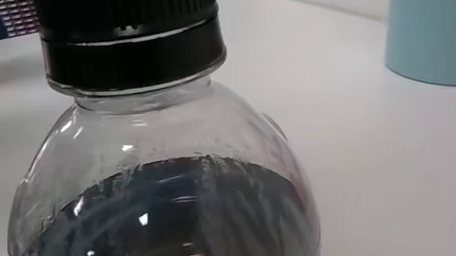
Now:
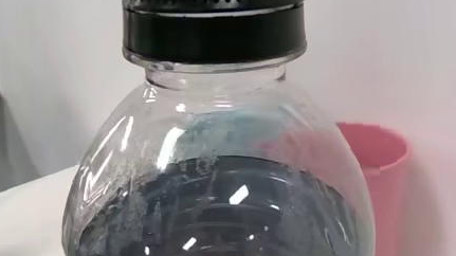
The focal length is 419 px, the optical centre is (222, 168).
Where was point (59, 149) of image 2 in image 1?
out of view
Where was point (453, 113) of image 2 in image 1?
out of view
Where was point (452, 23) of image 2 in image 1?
out of view
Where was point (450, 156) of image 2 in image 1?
out of view
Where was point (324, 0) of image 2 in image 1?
out of view
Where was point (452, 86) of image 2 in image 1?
out of view
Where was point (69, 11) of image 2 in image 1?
out of view
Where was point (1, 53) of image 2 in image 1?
out of view
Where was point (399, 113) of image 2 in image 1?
out of view
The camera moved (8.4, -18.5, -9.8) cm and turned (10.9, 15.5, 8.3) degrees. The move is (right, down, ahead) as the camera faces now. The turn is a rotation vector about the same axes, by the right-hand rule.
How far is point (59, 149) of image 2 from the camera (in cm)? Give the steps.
Same point in image 1: out of view, so can't triangulate
Estimated depth ≈ 135.5 cm
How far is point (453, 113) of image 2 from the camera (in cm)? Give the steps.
Same point in image 1: out of view, so can't triangulate
Estimated depth ≈ 44.1 cm
